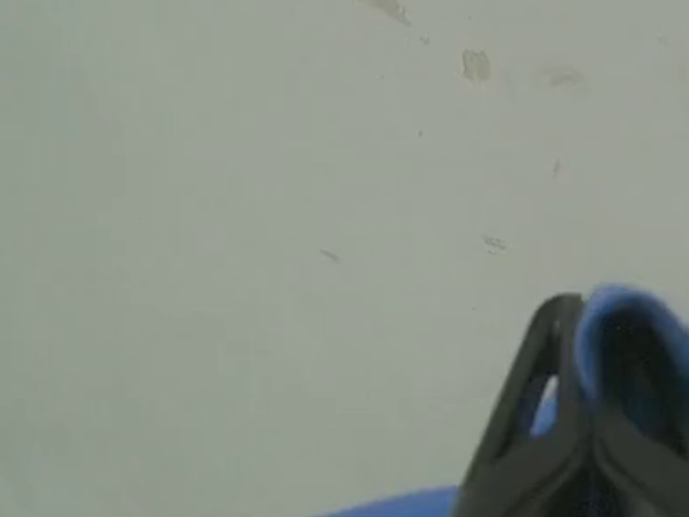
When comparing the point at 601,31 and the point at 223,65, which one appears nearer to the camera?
the point at 601,31

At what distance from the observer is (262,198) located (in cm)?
58.7

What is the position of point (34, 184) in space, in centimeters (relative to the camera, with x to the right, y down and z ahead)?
(-22.3, -5.7, 74.3)

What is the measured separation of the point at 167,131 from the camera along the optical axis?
0.616m

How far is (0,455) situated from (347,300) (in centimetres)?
59.1

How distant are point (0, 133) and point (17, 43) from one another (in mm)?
91

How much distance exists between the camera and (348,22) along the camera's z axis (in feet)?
1.583

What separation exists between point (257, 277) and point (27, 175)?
223 mm

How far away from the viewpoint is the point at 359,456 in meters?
0.644

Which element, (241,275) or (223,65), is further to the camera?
(241,275)

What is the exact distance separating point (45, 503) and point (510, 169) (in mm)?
746

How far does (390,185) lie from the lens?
51.4 centimetres

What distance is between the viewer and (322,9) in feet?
1.610

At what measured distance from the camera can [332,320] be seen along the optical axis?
1.951 ft

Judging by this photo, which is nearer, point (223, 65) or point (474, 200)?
point (474, 200)

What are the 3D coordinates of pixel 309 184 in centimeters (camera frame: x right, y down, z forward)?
(-1.9, -4.5, 55.4)

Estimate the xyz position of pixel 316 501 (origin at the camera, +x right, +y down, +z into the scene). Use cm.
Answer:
(-1.8, 18.2, 70.8)

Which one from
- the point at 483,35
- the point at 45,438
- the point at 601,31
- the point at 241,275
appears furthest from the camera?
the point at 45,438

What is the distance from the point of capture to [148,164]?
64.5 cm

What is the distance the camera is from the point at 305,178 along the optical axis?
1.821 ft

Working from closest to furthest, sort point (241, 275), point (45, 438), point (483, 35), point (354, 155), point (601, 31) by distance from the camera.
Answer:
point (601, 31), point (483, 35), point (354, 155), point (241, 275), point (45, 438)

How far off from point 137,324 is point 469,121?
1.241 feet

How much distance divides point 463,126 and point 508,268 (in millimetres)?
79
